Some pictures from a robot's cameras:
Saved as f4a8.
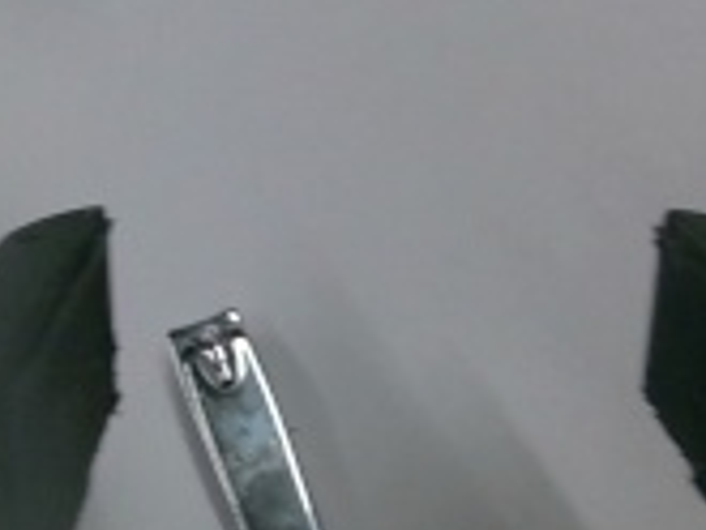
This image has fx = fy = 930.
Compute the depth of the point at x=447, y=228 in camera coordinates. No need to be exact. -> Looks like 16 cm.
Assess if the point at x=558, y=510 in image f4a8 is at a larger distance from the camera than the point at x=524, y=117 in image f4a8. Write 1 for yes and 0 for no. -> 0
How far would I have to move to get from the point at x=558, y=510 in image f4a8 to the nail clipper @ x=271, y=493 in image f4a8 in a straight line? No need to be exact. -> That's roughly 4 cm.
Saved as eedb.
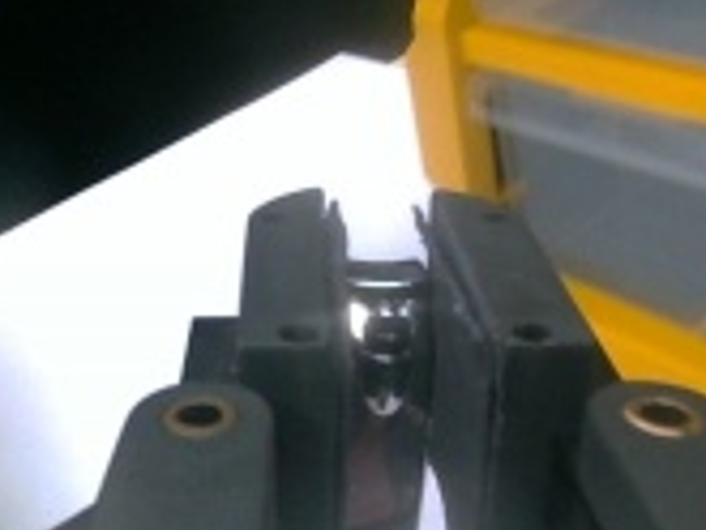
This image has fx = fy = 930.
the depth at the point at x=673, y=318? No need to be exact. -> That's 31 cm.
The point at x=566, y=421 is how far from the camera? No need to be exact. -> 8 cm, roughly.
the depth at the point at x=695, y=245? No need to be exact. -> Roughly 29 cm from the viewpoint.
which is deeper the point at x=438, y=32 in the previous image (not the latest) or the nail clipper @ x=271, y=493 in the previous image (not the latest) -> It's the point at x=438, y=32 in the previous image (not the latest).
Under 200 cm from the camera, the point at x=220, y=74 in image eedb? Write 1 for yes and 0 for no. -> 1
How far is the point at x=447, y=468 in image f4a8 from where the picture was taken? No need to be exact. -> 14 cm, roughly.
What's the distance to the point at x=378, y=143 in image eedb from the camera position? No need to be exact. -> 51 cm, roughly.
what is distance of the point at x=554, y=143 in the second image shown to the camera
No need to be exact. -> The depth is 30 cm.
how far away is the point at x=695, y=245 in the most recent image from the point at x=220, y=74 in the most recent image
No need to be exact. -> ~124 cm
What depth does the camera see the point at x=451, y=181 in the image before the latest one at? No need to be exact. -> Depth: 17 cm.
